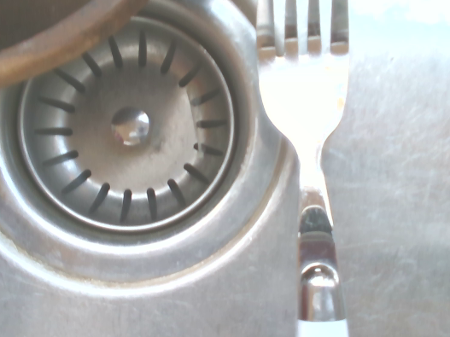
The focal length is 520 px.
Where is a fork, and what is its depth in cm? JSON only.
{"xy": [301, 96], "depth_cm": 14.9}
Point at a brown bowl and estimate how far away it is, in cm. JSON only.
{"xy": [24, 20], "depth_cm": 15.6}
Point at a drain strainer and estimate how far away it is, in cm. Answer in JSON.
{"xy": [130, 127], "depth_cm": 19.7}
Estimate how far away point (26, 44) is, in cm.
12.0
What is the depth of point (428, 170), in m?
0.173
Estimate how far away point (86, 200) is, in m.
0.193
